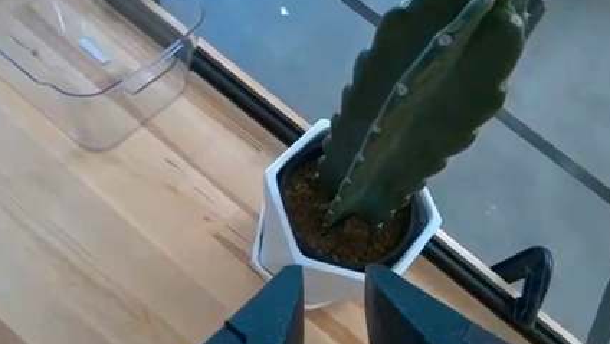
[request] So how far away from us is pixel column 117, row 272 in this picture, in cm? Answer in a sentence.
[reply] From where the picture was taken, pixel column 117, row 272 is about 42.3 cm away.
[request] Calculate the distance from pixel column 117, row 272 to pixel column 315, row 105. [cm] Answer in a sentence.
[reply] In the real scene, pixel column 117, row 272 and pixel column 315, row 105 are separated by 135.1 cm, point to point.
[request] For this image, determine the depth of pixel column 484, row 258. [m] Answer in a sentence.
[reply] The estimated depth of pixel column 484, row 258 from the camera is 1.565 m.
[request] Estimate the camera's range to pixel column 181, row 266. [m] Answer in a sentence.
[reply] Looking through the camera, pixel column 181, row 266 is about 0.443 m away.
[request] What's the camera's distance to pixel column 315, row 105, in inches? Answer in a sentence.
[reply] Looking through the camera, pixel column 315, row 105 is about 67.5 in away.
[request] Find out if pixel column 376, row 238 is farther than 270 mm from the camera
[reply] Yes
